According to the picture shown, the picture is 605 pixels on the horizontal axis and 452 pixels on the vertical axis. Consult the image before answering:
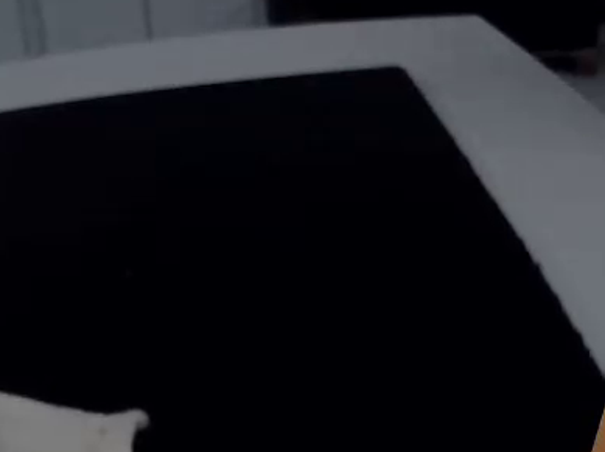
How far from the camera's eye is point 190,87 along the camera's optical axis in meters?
0.87

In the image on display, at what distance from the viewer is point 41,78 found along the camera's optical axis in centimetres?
100.0

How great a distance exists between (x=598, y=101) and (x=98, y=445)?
117.83 inches

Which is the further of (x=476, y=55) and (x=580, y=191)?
(x=476, y=55)

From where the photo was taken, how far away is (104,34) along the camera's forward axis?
3503 mm

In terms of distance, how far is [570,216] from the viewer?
2.006 feet

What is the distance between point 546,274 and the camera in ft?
1.78

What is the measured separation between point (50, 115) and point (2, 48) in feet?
9.54

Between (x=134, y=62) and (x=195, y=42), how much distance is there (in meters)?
0.10

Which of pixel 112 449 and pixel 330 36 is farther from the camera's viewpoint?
pixel 330 36

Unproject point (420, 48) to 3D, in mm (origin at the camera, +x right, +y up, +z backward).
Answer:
(145, 218, -1020)

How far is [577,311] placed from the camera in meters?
0.50

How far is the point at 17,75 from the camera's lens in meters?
1.03

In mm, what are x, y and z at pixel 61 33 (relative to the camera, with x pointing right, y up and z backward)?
(-1018, 841, -3473)

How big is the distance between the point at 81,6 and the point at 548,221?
10.405 ft

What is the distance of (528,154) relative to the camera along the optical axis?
71.7cm

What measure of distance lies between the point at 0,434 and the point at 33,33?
3.34m

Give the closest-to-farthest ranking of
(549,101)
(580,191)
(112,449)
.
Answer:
(112,449) < (580,191) < (549,101)

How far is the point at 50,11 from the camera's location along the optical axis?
11.213 ft

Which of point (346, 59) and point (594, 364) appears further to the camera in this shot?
point (346, 59)

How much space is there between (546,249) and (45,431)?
0.35 metres

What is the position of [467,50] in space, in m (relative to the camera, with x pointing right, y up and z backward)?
(0.201, 0.216, -1.009)

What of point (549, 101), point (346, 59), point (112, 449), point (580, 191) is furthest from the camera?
point (346, 59)
